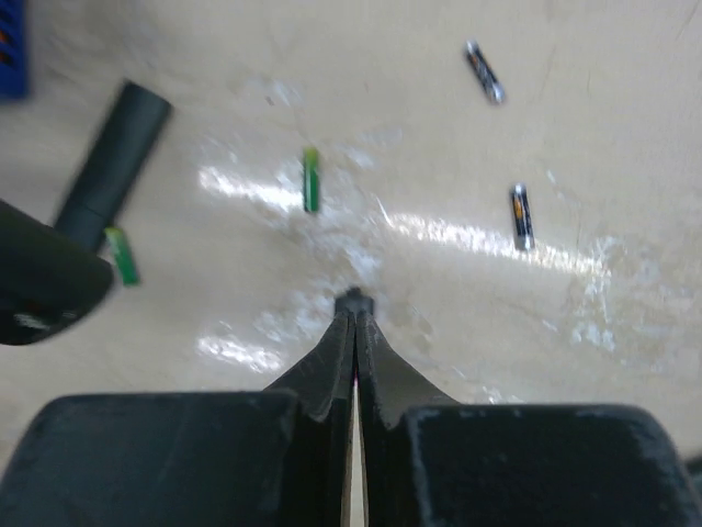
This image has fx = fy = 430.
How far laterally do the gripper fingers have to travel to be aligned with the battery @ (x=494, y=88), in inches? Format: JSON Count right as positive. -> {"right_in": 3.5}
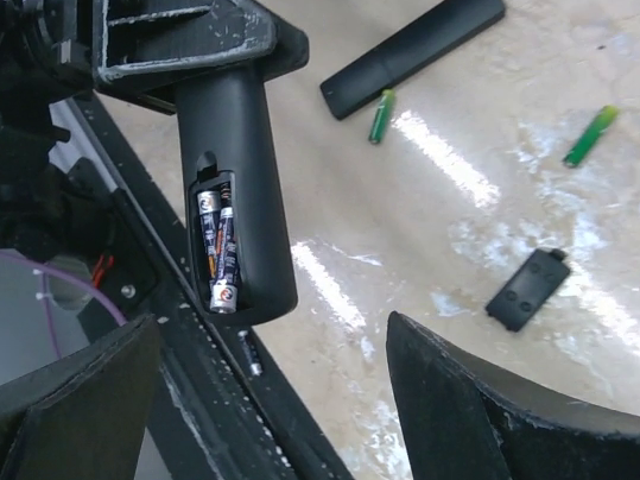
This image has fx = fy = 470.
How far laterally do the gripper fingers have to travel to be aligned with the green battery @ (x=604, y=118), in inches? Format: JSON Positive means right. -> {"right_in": 8.6}
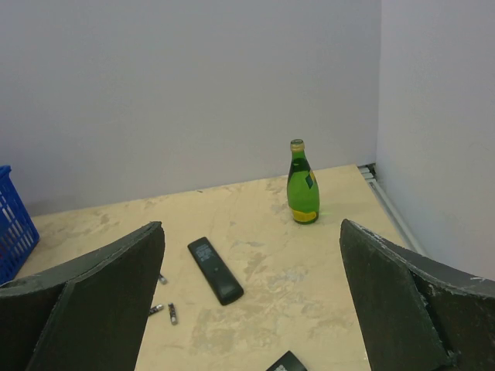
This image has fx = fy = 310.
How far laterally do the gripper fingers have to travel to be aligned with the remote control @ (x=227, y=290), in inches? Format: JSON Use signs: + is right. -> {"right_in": -1.7}
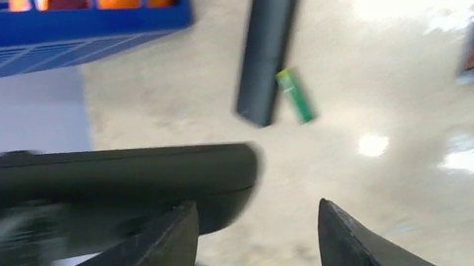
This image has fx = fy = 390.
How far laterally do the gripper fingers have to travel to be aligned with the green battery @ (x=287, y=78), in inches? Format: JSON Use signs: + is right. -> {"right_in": 0.9}
